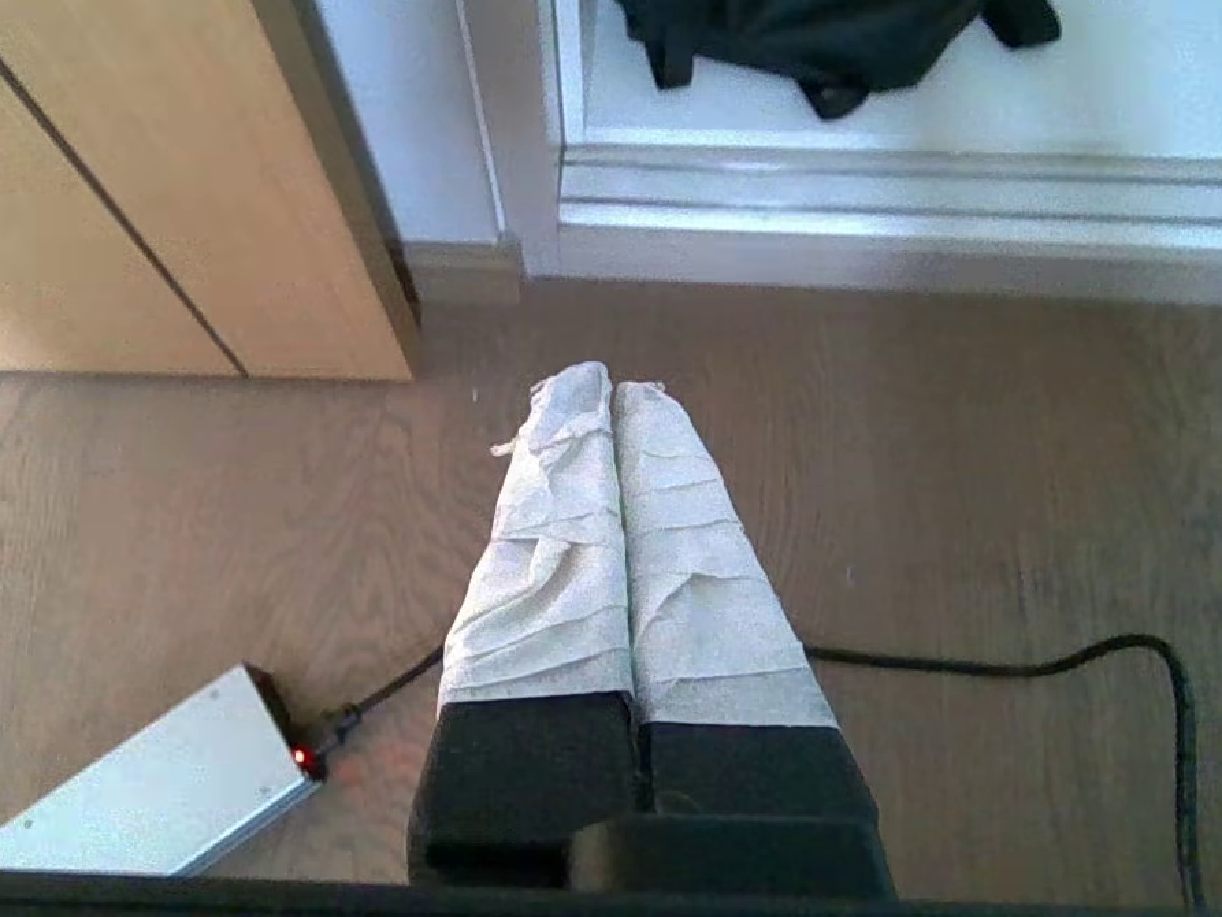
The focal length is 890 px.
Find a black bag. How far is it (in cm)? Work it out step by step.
Location: (829, 8)
Endpoints: (627, 25), (1058, 25)
Span in the image = 1058 - 627 = 431 px
Real span ~ 38.1 cm
Depth = focal length * real span / span in the image = 890 * 38.1 / 431 = 78.7 cm
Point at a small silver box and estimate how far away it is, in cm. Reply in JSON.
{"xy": [197, 782], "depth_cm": 60.4}
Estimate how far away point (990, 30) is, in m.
0.790
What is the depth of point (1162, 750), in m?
0.612
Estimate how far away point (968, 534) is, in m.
0.683
